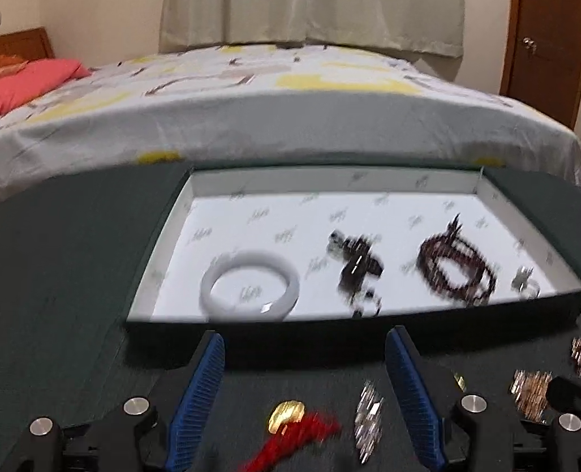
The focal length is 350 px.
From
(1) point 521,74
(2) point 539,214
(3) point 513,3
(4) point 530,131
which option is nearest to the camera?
(2) point 539,214

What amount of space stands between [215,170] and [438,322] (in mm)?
259

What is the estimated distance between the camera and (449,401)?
74 mm

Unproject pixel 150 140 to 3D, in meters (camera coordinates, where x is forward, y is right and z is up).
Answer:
(0.523, -0.230, 0.158)

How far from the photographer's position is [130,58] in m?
1.672

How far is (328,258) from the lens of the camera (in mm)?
271

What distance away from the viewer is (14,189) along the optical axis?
20.68 inches

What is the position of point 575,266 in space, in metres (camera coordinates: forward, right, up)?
(0.207, 0.227, -0.022)

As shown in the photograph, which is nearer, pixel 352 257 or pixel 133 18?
pixel 352 257

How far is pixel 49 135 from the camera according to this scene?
51.4 cm

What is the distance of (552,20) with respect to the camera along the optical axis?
1.442m

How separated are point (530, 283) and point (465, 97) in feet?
1.563

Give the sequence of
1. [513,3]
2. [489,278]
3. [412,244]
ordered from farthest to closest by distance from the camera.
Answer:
[513,3] > [412,244] > [489,278]

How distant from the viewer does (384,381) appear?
178 mm

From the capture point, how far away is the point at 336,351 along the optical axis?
0.191 metres

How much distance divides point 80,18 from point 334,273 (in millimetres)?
2237

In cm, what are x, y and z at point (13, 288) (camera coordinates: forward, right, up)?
(24.3, -25.7, -4.5)

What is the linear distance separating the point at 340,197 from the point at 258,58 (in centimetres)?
96.5

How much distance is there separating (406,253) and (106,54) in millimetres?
2117

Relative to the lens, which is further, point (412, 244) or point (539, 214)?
point (539, 214)

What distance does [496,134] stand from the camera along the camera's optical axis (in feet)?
1.704

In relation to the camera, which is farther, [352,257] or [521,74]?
[521,74]

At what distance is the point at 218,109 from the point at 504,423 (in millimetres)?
540
